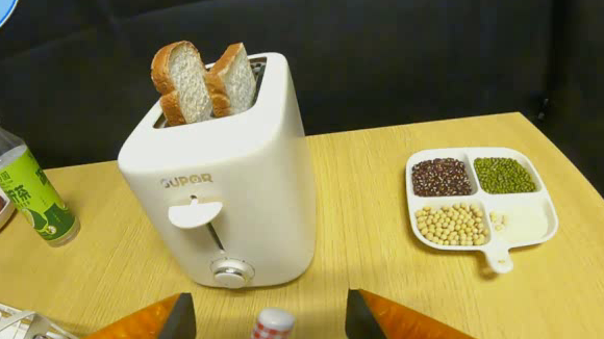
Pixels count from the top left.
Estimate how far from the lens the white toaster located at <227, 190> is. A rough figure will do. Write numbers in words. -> twenty-one centimetres
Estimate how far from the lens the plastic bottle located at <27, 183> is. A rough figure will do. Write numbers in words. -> thirty centimetres
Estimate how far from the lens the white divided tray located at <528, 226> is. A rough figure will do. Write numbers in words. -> twenty-seven centimetres
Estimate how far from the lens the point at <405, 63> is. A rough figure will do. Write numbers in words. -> fifty-four centimetres
